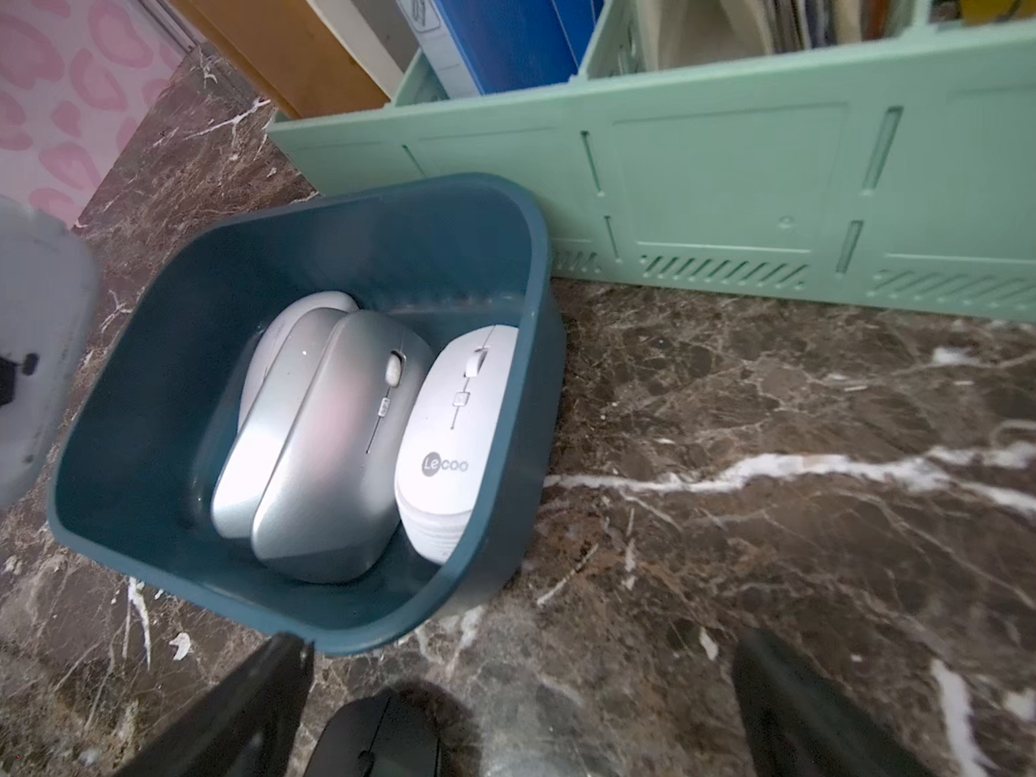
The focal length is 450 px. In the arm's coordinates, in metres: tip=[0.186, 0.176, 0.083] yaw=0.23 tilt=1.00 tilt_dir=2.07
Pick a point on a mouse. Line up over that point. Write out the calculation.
Mouse: at (379, 758)
Going straight down, the gripper lands at: (601, 658)
Gap right in the image ≈ -0.075 m
Gap up in the image ≈ -0.029 m
Image right, in the arm's axes = (cos(yaw), sin(yaw)) = (cos(0.23), sin(0.23)) = (0.974, 0.228)
Image up, in the arm's axes = (-sin(yaw), cos(yaw)) = (-0.228, 0.974)
Move = gap right × image right + gap up × image up = -0.075 × (0.974, 0.228) + (-0.029) × (-0.228, 0.974) = (-0.066, -0.045) m
Goal = tip + move = (0.186, 0.176) + (-0.066, -0.045) = (0.120, 0.131) m
Distance to move = √((-0.066)² + (-0.045)²) = 0.080 m
Lined up before moving (within 0.02 m)? 0.080 ≥ 0.02, so no
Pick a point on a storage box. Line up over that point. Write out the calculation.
Storage box: at (436, 252)
Going straight down, the gripper lands at: (601, 658)
Gap right in the image ≈ -0.056 m
Gap up in the image ≈ 0.160 m
Image right, in the arm's axes = (cos(yaw), sin(yaw)) = (cos(0.23), sin(0.23)) = (0.974, 0.228)
Image up, in the arm's axes = (-sin(yaw), cos(yaw)) = (-0.228, 0.974)
Move = gap right × image right + gap up × image up = -0.056 × (0.974, 0.228) + 0.160 × (-0.228, 0.974) = (-0.091, 0.143) m
Goal = tip + move = (0.186, 0.176) + (-0.091, 0.143) = (0.095, 0.319) m
Distance to move = √((-0.091)² + 0.143²) = 0.169 m
Lined up before moving (within 0.02 m)? 0.169 ≥ 0.02, so no
